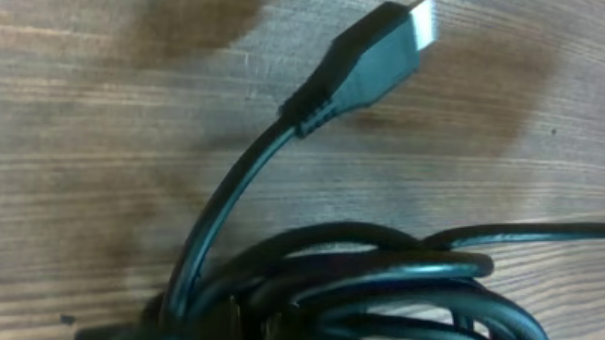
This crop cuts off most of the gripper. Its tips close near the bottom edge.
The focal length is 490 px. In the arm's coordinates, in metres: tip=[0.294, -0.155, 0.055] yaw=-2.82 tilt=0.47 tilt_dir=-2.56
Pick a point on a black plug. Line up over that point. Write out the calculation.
Black plug: at (369, 62)
Going straight down, the gripper lands at: (198, 259)
Offset right in the image ~ 0.046 m
Offset up in the image ~ 0.045 m
Image right, in the arm's axes = (cos(yaw), sin(yaw)) = (cos(-2.82), sin(-2.82)) = (-0.949, -0.316)
Image up, in the arm's axes = (-sin(yaw), cos(yaw)) = (0.316, -0.949)
Move = offset right * image right + offset up * image up = 0.046 * (-0.949, -0.316) + 0.045 * (0.316, -0.949) = (-0.029, -0.057) m
Goal = tip + move = (0.294, -0.155) + (-0.029, -0.057) = (0.265, -0.212) m
Length of the move = sqrt((-0.029)**2 + (-0.057)**2) = 0.064 m
Lined up before the move (within 0.02 m)? 0.064 >= 0.02, so no
